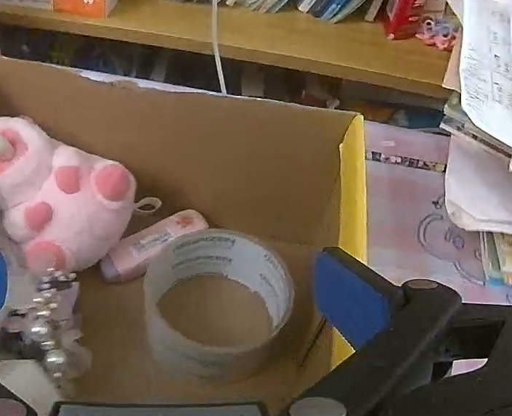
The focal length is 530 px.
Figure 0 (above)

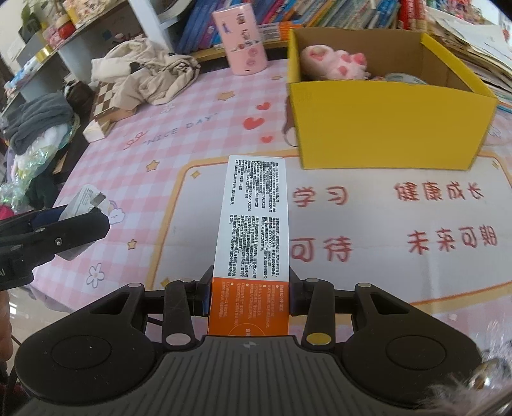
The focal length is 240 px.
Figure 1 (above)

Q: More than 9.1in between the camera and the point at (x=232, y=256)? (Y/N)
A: N
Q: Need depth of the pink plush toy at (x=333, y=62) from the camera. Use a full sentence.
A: Along the camera's viewing axis, the pink plush toy at (x=333, y=62) is 11.2in out.
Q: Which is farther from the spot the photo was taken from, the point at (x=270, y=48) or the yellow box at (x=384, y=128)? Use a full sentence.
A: In terms of distance to the camera, between the point at (x=270, y=48) and the yellow box at (x=384, y=128) the larger belongs to the point at (x=270, y=48).
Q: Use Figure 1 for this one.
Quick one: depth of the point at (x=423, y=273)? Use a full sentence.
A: The distance between the lens and the point at (x=423, y=273) is 7.1in.
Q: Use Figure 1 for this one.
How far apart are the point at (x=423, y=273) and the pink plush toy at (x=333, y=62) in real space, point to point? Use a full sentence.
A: As the crow flies, the point at (x=423, y=273) to the pink plush toy at (x=333, y=62) is 11.9in.
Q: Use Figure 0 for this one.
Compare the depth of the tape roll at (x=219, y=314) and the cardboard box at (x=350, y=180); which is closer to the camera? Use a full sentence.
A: Between the cardboard box at (x=350, y=180) and the tape roll at (x=219, y=314), the nearer to the camera turns out to be the cardboard box.
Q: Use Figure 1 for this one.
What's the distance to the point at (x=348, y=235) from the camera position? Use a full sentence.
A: The camera's distance to the point at (x=348, y=235) comes out to 8.9in.
